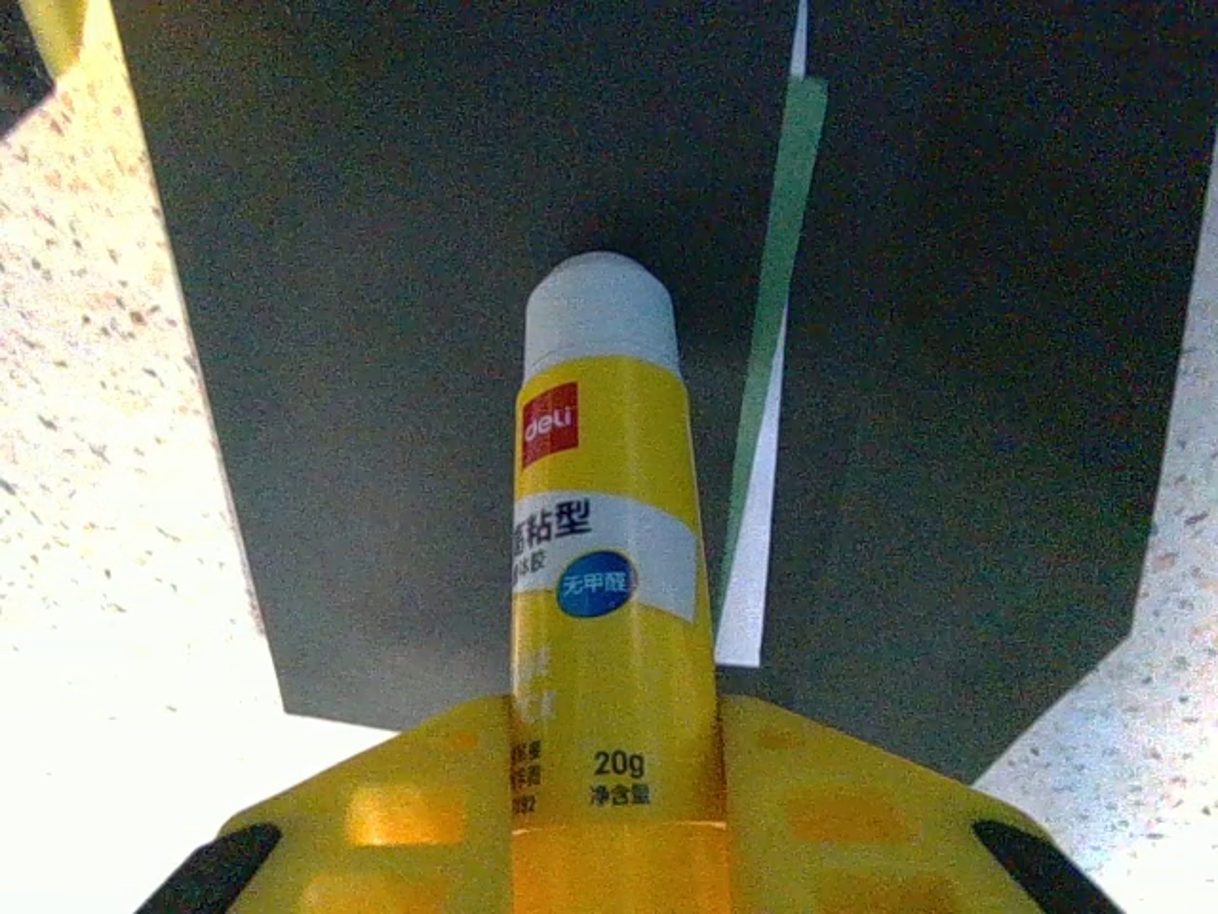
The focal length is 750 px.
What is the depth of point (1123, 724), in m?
0.15
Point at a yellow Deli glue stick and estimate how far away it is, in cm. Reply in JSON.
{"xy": [619, 829], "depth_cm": 7.2}
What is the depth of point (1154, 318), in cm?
11.3
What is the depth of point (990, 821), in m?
0.06
